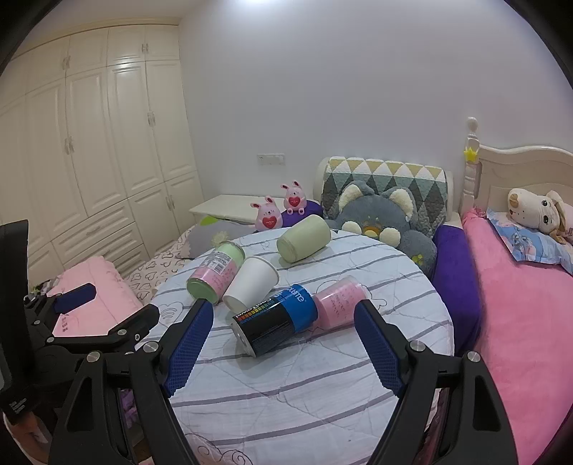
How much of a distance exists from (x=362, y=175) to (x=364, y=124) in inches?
12.67

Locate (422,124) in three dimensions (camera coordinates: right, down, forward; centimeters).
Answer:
(72.9, -63.0, 85.2)

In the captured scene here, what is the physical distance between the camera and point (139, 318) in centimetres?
13.0

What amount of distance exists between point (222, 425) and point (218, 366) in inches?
3.63

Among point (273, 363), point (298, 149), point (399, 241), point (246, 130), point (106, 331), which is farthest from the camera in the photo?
point (246, 130)

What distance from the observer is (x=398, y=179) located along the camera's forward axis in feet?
3.08

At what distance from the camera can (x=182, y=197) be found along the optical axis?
1972 mm

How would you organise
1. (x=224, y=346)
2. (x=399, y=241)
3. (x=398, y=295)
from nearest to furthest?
1. (x=224, y=346)
2. (x=398, y=295)
3. (x=399, y=241)

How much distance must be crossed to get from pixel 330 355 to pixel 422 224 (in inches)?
34.33

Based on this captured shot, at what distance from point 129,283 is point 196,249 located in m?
0.54

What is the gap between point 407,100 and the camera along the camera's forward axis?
0.83 m

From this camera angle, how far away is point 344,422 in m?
0.18

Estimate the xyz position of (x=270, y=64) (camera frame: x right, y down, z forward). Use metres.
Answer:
(-0.082, -1.217, 1.113)

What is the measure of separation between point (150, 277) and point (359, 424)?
1.42m

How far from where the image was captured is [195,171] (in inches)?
79.70

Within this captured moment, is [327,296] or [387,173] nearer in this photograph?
[327,296]

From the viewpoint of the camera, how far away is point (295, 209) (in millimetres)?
1061

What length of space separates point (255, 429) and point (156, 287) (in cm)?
109.6

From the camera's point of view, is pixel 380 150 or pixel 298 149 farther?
pixel 298 149

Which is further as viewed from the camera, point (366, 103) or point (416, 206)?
point (366, 103)

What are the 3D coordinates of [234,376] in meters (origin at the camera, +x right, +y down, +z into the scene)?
(-0.065, 0.174, 0.252)

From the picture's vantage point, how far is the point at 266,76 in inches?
46.43

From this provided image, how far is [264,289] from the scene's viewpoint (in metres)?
0.36
